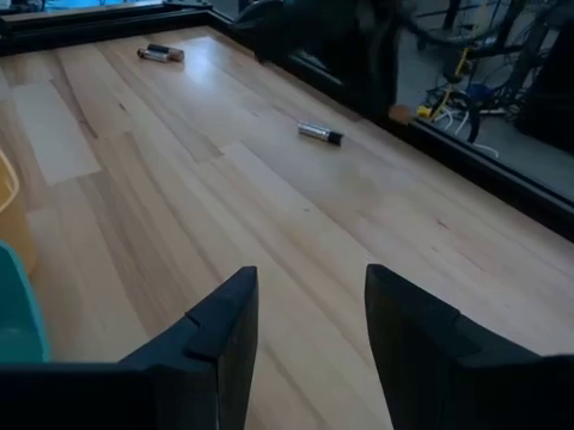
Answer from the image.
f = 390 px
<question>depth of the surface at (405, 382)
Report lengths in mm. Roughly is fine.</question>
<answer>about 80 mm</answer>
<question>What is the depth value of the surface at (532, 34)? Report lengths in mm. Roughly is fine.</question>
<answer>about 2076 mm</answer>
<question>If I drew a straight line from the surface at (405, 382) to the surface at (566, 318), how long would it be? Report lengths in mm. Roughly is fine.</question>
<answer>about 208 mm</answer>
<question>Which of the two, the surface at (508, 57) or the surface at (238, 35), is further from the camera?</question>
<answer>the surface at (508, 57)</answer>
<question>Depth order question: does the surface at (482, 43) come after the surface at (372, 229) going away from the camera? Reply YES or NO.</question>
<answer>YES</answer>
